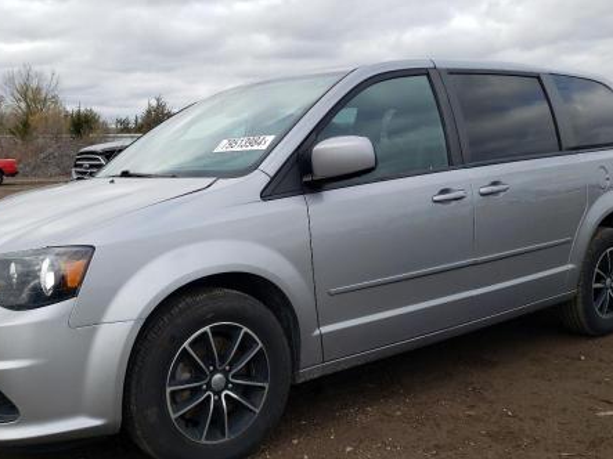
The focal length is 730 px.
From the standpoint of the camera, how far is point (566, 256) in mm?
4552

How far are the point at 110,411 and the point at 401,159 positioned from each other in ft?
6.24

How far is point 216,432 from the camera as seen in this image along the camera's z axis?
304 centimetres

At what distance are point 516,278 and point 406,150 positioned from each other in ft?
3.57

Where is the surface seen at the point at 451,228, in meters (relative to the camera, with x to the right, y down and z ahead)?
(0.75, 0.00, 3.80)

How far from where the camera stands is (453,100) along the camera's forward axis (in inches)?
159

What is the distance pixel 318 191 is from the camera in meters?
3.33

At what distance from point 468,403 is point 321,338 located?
0.99 meters

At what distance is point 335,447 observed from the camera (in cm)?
325

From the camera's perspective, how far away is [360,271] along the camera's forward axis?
11.2 ft

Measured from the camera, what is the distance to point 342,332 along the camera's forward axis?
3.39m

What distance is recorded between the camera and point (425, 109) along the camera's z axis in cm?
393

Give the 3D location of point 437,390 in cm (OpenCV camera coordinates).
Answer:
(72, 88, 398)

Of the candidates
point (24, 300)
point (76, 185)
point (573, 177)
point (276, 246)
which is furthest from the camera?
point (573, 177)

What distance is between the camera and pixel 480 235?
156 inches

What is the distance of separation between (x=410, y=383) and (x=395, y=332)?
620 mm

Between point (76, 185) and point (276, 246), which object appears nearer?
point (276, 246)

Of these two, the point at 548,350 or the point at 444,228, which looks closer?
the point at 444,228

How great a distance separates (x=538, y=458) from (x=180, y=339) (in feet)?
5.31

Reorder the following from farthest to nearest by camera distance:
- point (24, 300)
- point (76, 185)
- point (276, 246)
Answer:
1. point (76, 185)
2. point (276, 246)
3. point (24, 300)

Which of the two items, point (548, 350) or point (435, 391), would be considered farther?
point (548, 350)

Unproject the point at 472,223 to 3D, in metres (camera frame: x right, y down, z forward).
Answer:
(0.88, -0.03, 3.90)

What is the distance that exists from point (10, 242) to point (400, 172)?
1.89 metres
